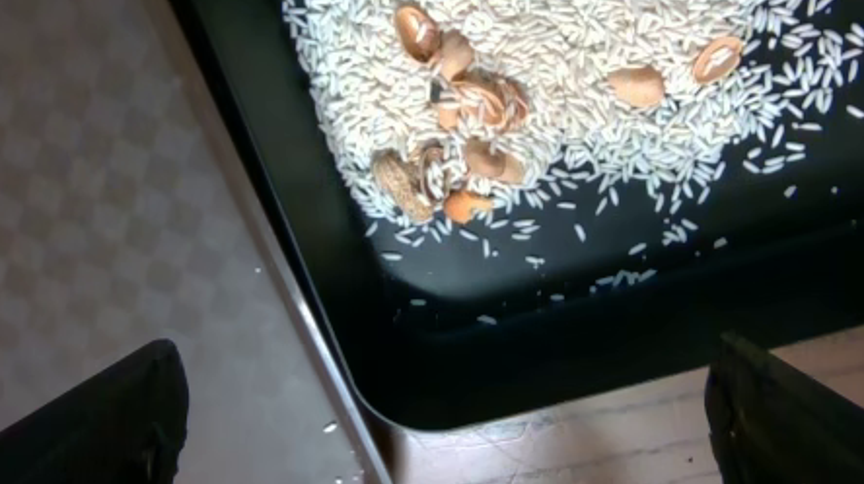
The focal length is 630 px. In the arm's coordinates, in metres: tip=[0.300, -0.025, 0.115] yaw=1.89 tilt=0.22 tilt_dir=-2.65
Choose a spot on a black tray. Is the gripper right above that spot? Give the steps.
Black tray: pixel (831, 263)
Spot straight below the gripper: (449, 191)
Error right in the picture ≈ 0.127 m
Error up in the picture ≈ -0.021 m
Picture right, in the arm's axes = (cos(yaw), sin(yaw)) = (cos(1.89), sin(1.89)) = (-0.314, 0.949)
Picture up, in the arm's axes = (-sin(yaw), cos(yaw)) = (-0.949, -0.314)
Move = error right × picture right + error up × picture up = 0.127 × (-0.314, 0.949) + (-0.021) × (-0.949, -0.314) = (-0.020, 0.127) m
New position = tip + move = (0.300, -0.025) + (-0.020, 0.127) = (0.280, 0.102) m
Length of the move = √((-0.020)² + 0.127²) = 0.129 m
Lined up (within 0.02 m)? 0.129 ≥ 0.02, so no
